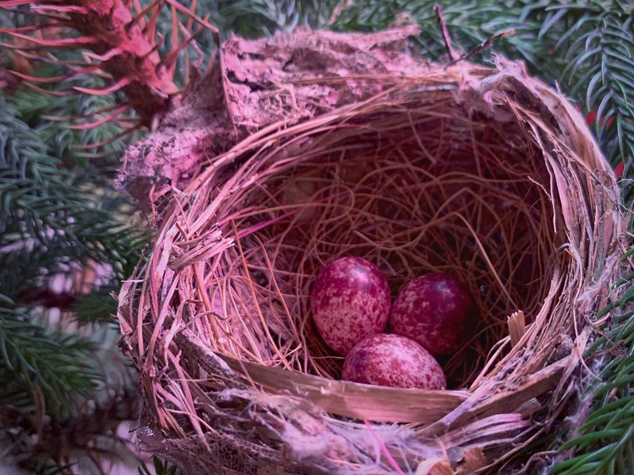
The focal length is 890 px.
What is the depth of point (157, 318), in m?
0.16
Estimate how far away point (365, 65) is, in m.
0.20
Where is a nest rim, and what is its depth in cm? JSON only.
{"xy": [382, 405], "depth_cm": 14.8}
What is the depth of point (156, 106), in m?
0.20
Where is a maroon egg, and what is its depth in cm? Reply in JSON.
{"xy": [393, 364], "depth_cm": 18.6}
